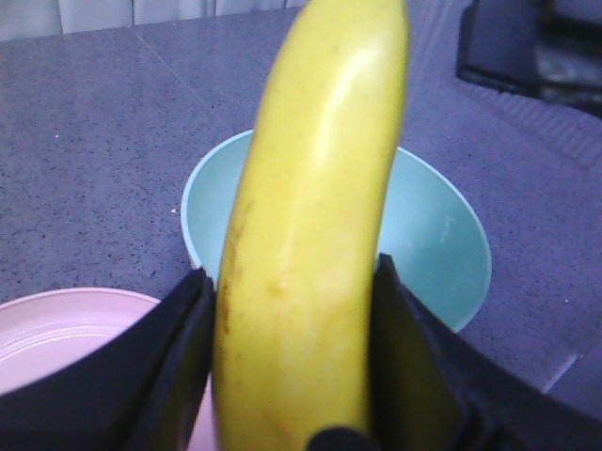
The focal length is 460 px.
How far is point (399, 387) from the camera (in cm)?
9.6
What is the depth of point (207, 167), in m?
0.306
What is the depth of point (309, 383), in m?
0.098
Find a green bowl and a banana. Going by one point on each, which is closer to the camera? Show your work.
Green bowl: at (434, 237), depth ~ 34.5 cm
Banana: at (297, 267), depth ~ 10.0 cm
Compare the depths: 10.0 < 34.5
Closer: banana
